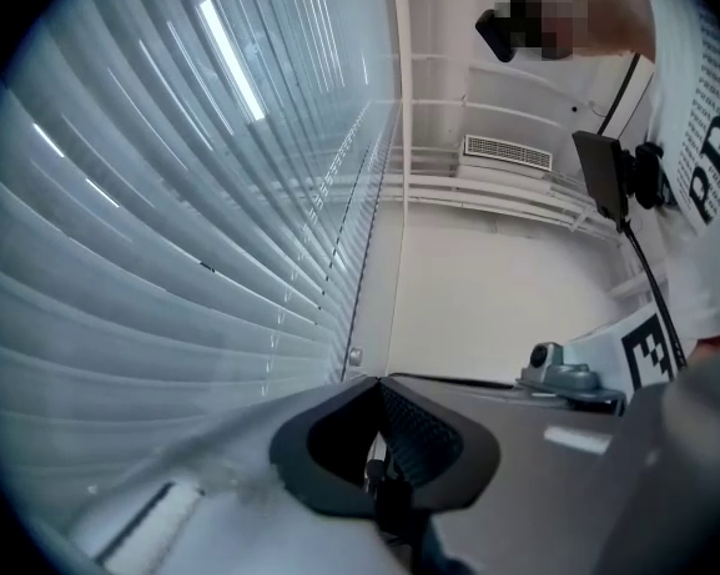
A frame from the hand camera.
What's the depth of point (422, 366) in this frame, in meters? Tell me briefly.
About 1.50 metres from the camera.

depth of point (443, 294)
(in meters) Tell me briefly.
It's about 1.68 metres away.

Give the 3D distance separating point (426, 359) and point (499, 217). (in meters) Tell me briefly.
It's about 1.99 metres.

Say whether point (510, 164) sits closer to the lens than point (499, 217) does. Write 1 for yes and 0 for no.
1

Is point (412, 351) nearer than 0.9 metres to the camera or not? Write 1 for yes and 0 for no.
0

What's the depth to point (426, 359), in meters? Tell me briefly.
It's 1.51 metres away.

